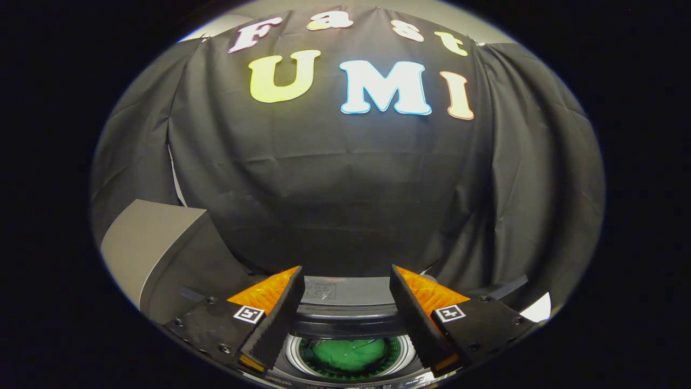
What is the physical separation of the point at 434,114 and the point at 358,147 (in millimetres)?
301

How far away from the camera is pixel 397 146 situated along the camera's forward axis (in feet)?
1.796

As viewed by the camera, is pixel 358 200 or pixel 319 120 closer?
pixel 319 120

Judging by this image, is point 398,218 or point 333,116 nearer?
point 333,116

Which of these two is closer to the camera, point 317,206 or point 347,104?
point 347,104

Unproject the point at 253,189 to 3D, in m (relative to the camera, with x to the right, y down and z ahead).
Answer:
(-0.371, -0.055, 0.608)

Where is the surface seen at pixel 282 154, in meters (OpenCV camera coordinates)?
(-0.237, -0.189, 0.560)

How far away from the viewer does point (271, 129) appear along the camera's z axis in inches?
20.53

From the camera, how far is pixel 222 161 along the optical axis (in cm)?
54.7

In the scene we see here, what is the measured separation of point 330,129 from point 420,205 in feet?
1.467

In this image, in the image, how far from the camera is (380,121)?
51.1 cm

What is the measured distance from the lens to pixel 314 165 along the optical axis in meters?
0.571

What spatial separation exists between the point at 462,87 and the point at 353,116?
443 millimetres

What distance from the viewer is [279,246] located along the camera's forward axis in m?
0.698

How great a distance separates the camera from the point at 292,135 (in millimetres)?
534

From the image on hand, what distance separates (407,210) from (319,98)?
0.555 m

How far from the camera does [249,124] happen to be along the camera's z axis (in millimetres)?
503

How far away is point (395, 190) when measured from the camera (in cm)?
60.6

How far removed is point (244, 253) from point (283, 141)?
608mm

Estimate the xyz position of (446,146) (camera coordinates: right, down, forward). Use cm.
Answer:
(34.2, -22.7, 53.8)

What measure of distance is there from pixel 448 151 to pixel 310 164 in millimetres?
494
